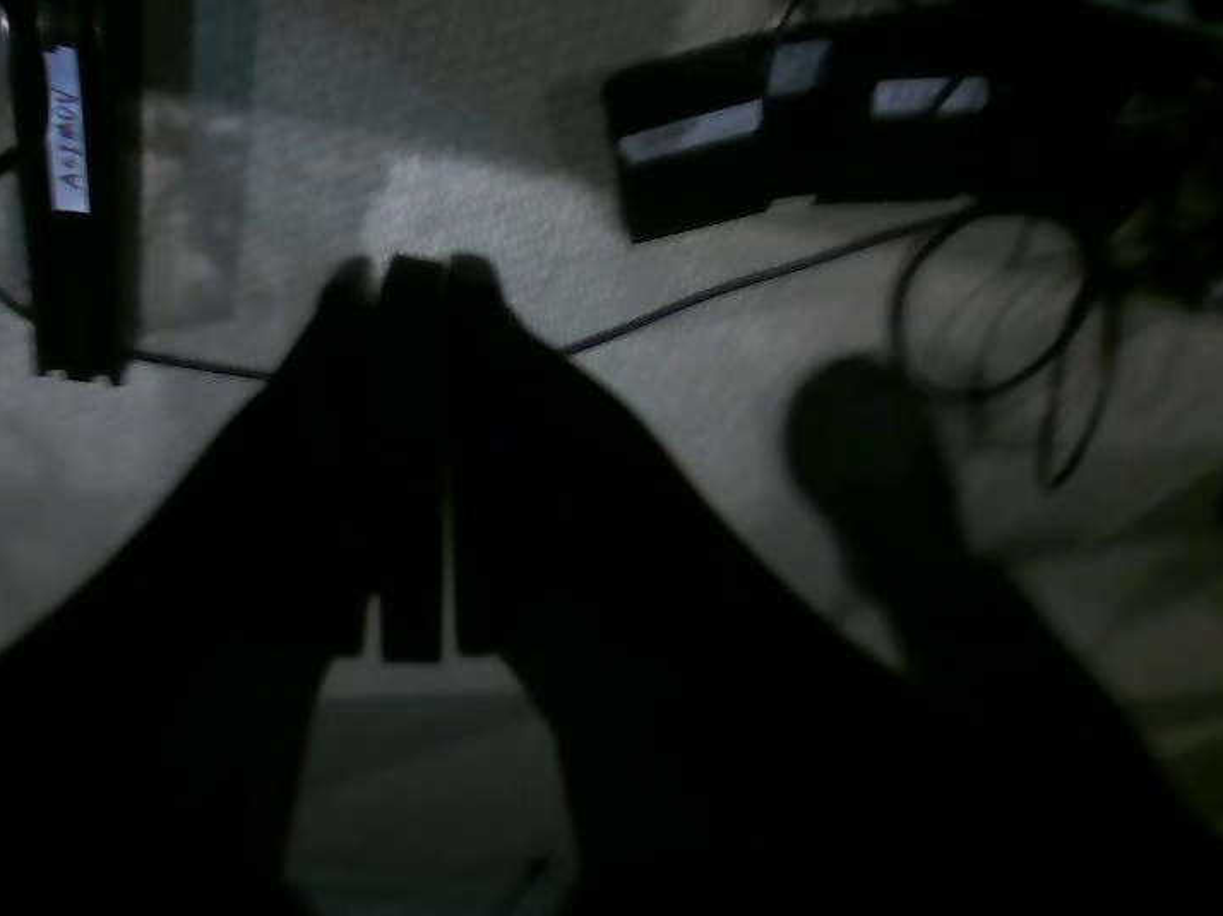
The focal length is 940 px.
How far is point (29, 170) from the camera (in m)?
0.48
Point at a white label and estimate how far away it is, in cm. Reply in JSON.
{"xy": [72, 129], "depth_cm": 47.6}
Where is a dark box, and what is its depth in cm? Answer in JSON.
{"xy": [749, 129], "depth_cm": 56.5}
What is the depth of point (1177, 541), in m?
0.82
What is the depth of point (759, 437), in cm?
72.9
